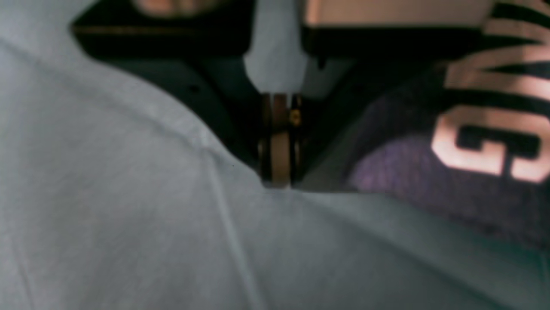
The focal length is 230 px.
the surface at (202,228) depth estimate: 12.5 cm
point-to-point distance the surface at (239,269)–the surface at (425,272): 9.3 cm
the lettered T-shirt at pixel (430,190) observed depth: 12.1 cm
